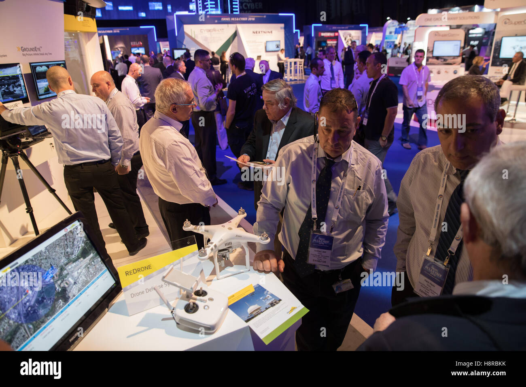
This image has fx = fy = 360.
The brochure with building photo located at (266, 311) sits 1.189 m from the camera.
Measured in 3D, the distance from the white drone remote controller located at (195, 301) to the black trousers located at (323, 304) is 0.634 m.
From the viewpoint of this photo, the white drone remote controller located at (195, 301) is 1.136 m away.
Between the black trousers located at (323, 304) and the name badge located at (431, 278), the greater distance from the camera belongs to the black trousers.
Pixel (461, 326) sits 0.629 m from the camera.
